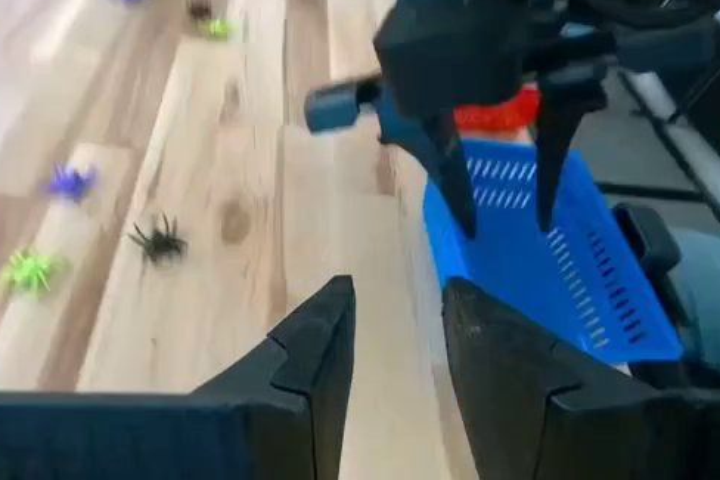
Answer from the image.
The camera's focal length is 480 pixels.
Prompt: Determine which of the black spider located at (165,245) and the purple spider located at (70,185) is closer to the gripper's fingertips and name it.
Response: black spider

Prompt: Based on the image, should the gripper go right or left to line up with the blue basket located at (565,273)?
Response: right

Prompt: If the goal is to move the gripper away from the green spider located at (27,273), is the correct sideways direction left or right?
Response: right

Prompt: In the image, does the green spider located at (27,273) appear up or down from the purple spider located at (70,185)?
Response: down

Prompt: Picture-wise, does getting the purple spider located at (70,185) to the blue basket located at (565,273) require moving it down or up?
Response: down

